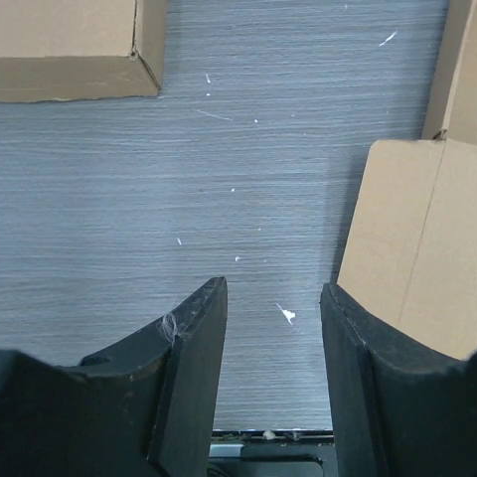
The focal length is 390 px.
Q: The box @ (24,50) — depth? Round it. Don't use digits.
A: thirty-three centimetres
Q: lateral delta fingertips to the box @ (24,50)
Round it. Don't use digits.
A: left by twenty-one centimetres
